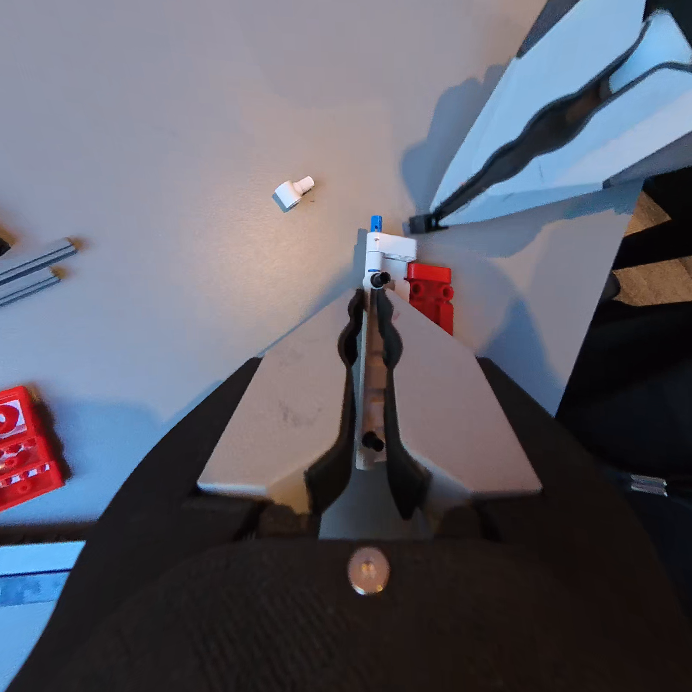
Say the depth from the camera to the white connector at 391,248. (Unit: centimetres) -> ~14.6cm
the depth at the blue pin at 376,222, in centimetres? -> ~14.7cm
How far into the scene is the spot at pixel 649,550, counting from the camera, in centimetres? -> ~5.4cm
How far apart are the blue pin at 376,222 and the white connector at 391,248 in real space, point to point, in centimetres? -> ~1.3cm
